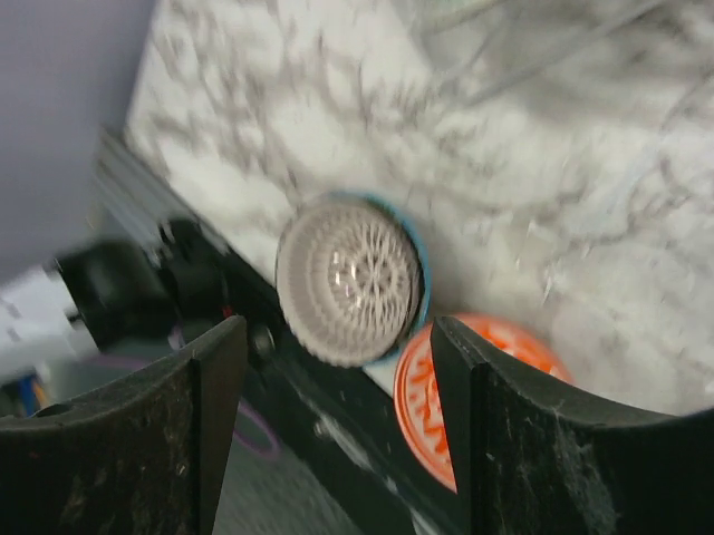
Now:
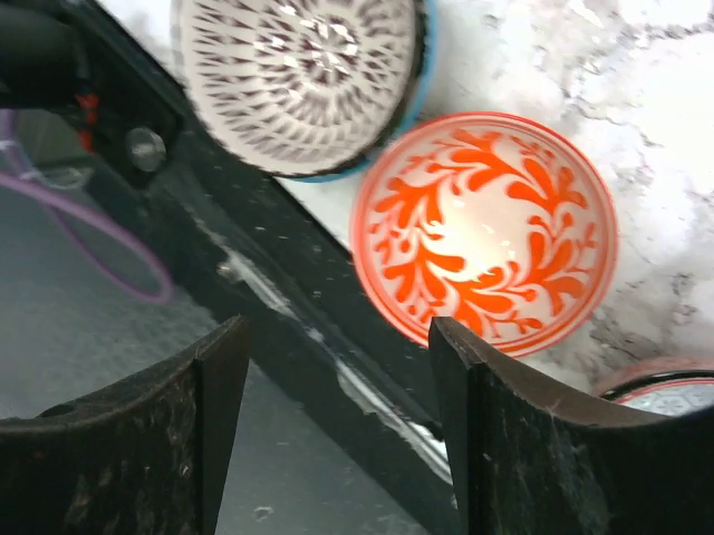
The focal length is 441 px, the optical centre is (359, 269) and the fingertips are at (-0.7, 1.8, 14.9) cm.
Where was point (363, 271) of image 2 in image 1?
[407, 432]
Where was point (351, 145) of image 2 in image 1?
[387, 341]
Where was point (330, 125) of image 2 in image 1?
[377, 325]
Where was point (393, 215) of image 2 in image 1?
[428, 385]
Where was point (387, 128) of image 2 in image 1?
[410, 325]
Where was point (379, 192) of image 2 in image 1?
[412, 369]
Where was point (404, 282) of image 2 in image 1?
[441, 438]
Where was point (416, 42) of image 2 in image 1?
[418, 269]
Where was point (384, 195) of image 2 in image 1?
[417, 371]
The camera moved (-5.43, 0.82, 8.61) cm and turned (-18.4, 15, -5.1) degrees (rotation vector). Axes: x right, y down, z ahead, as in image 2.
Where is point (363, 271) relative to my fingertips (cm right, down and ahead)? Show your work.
Match in image 1: (407, 432)
Lens distortion: small
Corrected for the turn = (407, 432) rotated by (18.4, -15, 5.1) degrees = (283, 282)
Shift in x = 283 - 363 = -80 px
Pixels from centre = 283 - 359 = -76 px
Depth = (focal length * move right - pixels from centre * move ahead) / shift = (441 * (-5.43) - (-76) * 8.61) / (-80) = (-2394.63 - (-654.36)) / (-80) = -1740.27 / (-80) = 21.8 cm
Right of the camera = (x - centre x) * depth / focal length = (363 - 359) * 21.8 / 441 = 0.2 cm
Down from the camera = (y - centre y) * depth / focal length = (271 - 269) * 21.8 / 441 = 0.1 cm
From the fingertips = (right, down, depth) - fingertips = (0.2, 0.1, 21.8) - (-0.7, 1.8, 14.9) = (0.9, -1.7, 6.9) cm
Would the fingertips close on that exact spot? no
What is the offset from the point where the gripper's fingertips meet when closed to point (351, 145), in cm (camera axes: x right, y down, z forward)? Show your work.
Match in image 1: (387, 341)
Lens distortion: small
Corrected for the turn = (387, 341) rotated by (18.4, -15, 5.1) degrees = (269, 194)
Shift in x = 269 - 351 = -82 px
Pixels from centre = 269 - 359 = -90 px
Depth = (focal length * move right - pixels from centre * move ahead) / shift = (441 * (-5.43) - (-90) * 8.61) / (-82) = (-2394.63 - (-774.9)) / (-82) = -1619.73 / (-82) = 19.8 cm
Right of the camera = (x - centre x) * depth / focal length = (351 - 359) * 19.8 / 441 = -0.4 cm
Down from the camera = (y - centre y) * depth / focal length = (145 - 269) * 19.8 / 441 = -5.6 cm
From the fingertips = (right, down, depth) - fingertips = (-0.4, -5.6, 19.8) - (-0.7, 1.8, 14.9) = (0.3, -7.4, 4.9) cm
Would the fingertips close on that exact spot? no
